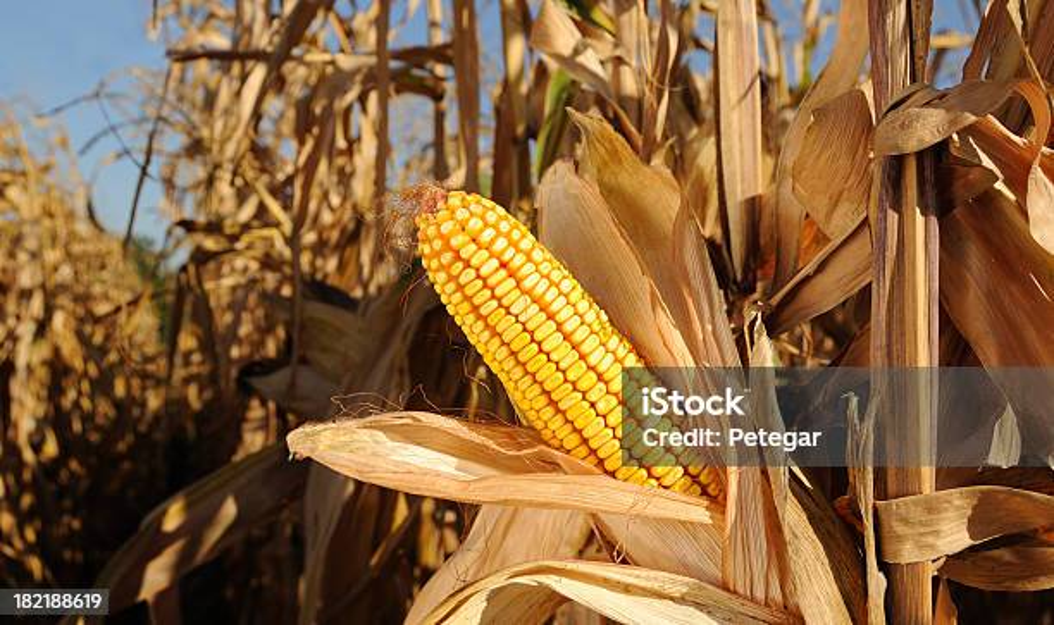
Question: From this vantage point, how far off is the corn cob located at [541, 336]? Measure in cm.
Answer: 62.5 cm.

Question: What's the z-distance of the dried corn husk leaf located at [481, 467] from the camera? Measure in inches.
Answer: 25.4 in.

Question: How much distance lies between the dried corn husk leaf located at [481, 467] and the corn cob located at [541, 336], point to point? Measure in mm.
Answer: 67 mm.

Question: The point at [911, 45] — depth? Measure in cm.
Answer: 61.1 cm.

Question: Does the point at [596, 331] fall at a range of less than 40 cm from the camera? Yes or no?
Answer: No.

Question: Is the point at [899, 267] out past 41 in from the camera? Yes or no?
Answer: No.

